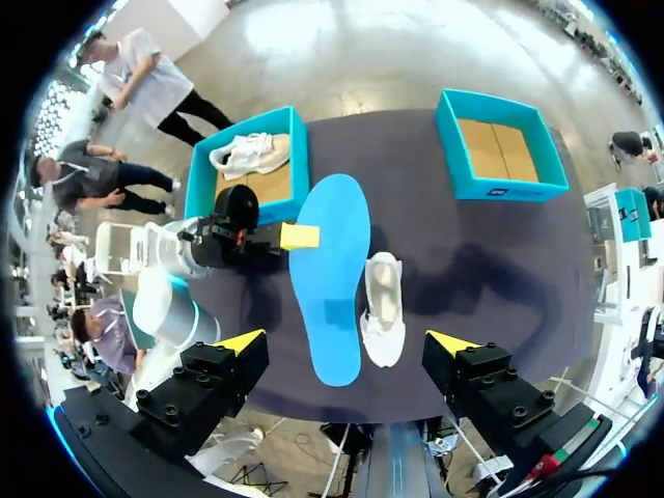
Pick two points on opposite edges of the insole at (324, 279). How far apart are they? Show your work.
Real size ≈ 7.4 cm
Edges: (291, 277), (358, 282)
Size in pixels = √((358 − 291)² + (282 − 277)²) = 67 px
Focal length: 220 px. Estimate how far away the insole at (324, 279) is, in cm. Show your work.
Distance from the camera = focal length × real size ÷ size in pixels = 220 × 7.4 ÷ 67 = 24.3 cm
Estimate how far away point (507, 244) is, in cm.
51.1
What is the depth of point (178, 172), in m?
1.701
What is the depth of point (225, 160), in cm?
59.7
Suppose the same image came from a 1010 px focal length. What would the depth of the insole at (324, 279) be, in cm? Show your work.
Distance from the camera = focal length × real size ÷ size in pixels = 1010 × 7.4 ÷ 67 = 111.6 cm
